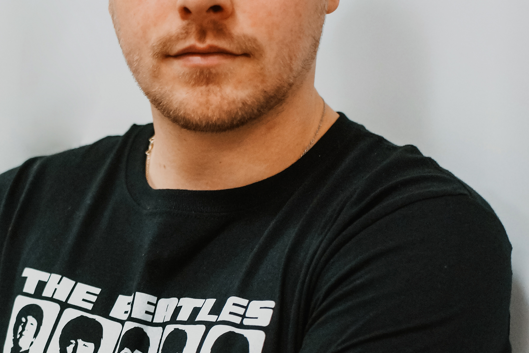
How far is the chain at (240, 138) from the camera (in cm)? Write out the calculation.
Edge pixels: (153, 117), (337, 117)
Actual span ≈ 12.9 cm
Apparent span = 337 - 153 = 184 px
Focal length ≈ 1790 px
Depth = focal length * actual span / apparent span = 1790 * 12.9 / 184 = 125.5 cm
